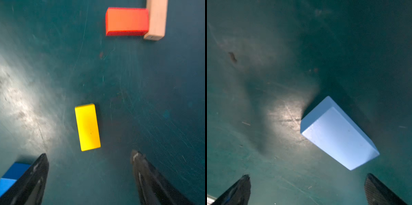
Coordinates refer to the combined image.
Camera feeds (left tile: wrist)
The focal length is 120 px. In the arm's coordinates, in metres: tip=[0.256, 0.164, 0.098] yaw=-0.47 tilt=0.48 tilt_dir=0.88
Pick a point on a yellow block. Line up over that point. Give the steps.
Yellow block: at (88, 127)
Spot straight below the gripper: (85, 137)
Gap right in the picture ≈ 0.003 m
Gap up in the picture ≈ 0.014 m
Picture right, in the arm's axes = (cos(yaw), sin(yaw)) = (cos(-0.47), sin(-0.47)) = (0.892, -0.453)
Picture up, in the arm's axes = (-sin(yaw), cos(yaw)) = (0.453, 0.892)
Move = gap right × picture right + gap up × picture up = 0.003 × (0.892, -0.453) + 0.014 × (0.453, 0.892) = (0.009, 0.011) m
New position = tip + move = (0.256, 0.164) + (0.009, 0.011) = (0.265, 0.175) m
Distance to move = √(0.009² + 0.011²) = 0.014 m
Lined up before the move (within 0.02 m)? 0.014 < 0.02, so yes
